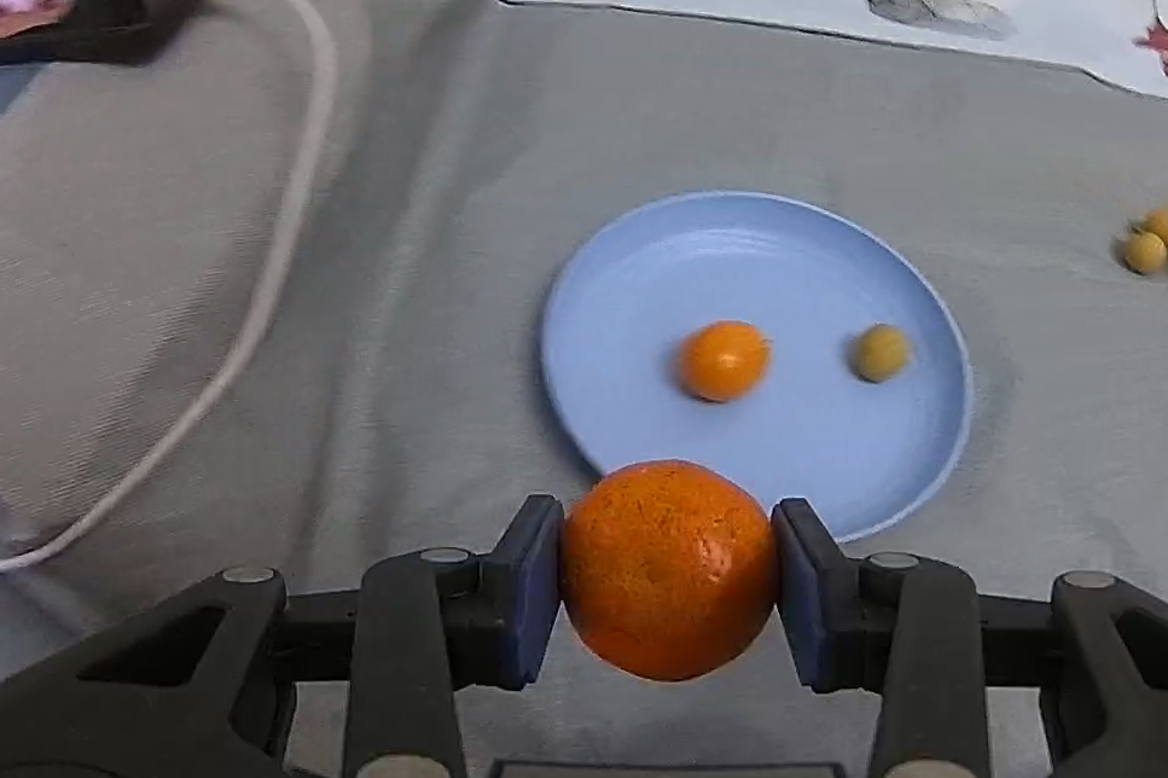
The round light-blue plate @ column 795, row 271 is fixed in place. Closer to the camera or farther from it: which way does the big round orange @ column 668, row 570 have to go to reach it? farther
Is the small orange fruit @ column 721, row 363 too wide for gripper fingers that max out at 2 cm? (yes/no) yes
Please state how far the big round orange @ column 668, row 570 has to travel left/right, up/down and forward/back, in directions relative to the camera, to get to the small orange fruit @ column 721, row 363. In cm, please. 2.0 cm to the right, 1.2 cm up, 25.5 cm forward
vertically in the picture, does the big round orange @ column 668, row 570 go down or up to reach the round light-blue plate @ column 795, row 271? up
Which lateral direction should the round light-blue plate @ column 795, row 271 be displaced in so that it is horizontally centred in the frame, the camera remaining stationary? left
